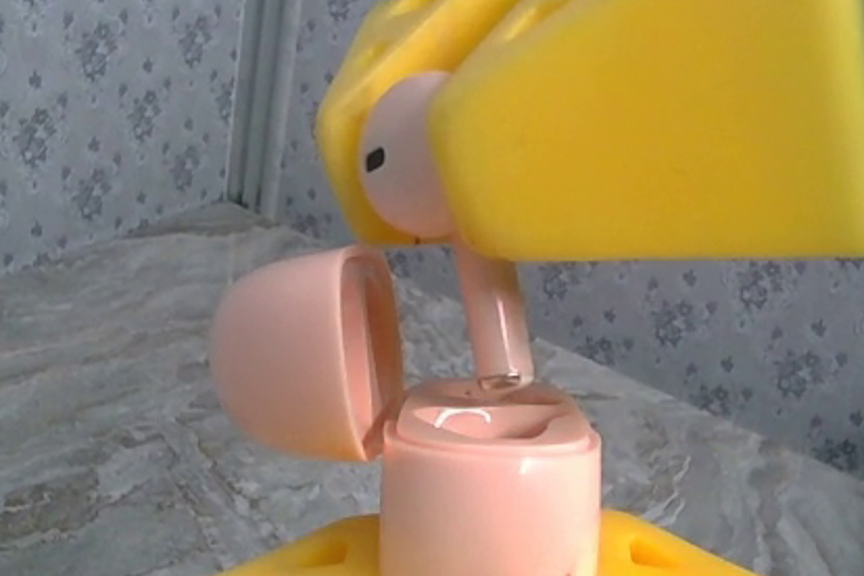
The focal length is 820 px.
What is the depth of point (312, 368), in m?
0.07
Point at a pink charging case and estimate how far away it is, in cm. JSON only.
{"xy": [491, 535], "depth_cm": 6.7}
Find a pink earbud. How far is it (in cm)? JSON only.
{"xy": [401, 168], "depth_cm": 7.6}
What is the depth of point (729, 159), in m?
0.07
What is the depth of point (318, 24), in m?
0.83
